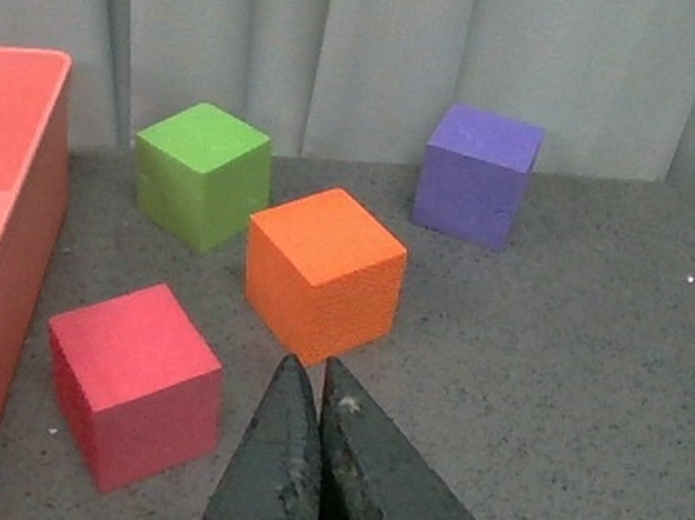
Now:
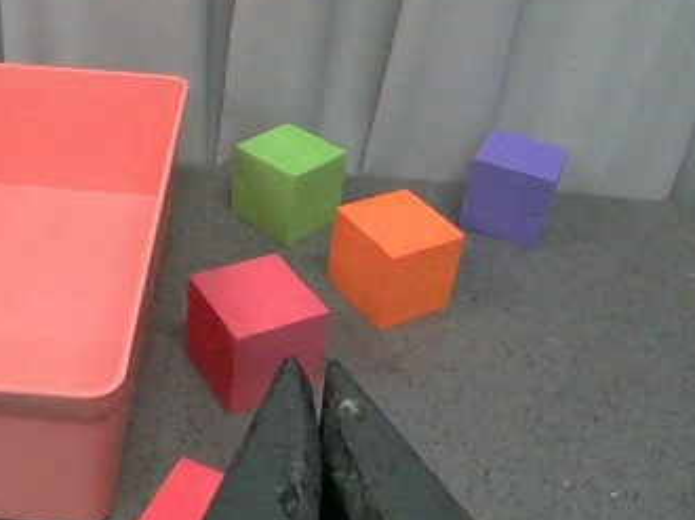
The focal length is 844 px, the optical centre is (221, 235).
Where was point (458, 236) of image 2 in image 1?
[398, 252]
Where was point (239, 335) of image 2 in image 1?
[99, 406]
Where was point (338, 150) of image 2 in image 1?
[261, 136]
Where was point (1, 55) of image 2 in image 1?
out of view
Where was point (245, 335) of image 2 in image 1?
[107, 406]
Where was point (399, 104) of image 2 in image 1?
[341, 75]
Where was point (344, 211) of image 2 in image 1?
[259, 221]
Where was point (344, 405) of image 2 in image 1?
on the gripper
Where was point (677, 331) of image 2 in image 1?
[670, 357]
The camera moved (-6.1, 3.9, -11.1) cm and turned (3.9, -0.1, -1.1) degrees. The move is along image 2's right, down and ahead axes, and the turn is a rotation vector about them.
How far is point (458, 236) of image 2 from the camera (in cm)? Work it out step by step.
In image 1: (398, 252)
Lens distortion: small
With the camera's turn undone = (398, 252) rotated by (-3.9, 0.1, 1.1) degrees = (399, 313)
Shift in y = 313 − 236 = 77 px
Pixels from centre = 313 − 235 = 78 px
Depth = (focal length × move down − pixels from centre × move ahead) / shift = (844 × 3.9 − 78 × (-11.1)) / 77 = (3291.6 − (-865.8)) / 77 = 4157.4 / 77 = 54.0 cm
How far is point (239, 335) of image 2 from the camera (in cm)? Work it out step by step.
In image 1: (99, 406)
Lens distortion: small
With the camera's turn undone = (99, 406) rotated by (-3.9, 0.1, 1.1) degrees = (95, 464)
Shift in x = 95 − 239 = -144 px
Pixels from centre = 95 − 221 = -126 px
Depth = (focal length × move right − pixels from centre × move ahead) / shift = (844 × (-6.1) − (-126) × (-11.1)) / (-144) = (-5148.4 − 1398.6) / (-144) = -6547 / (-144) = 45.5 cm
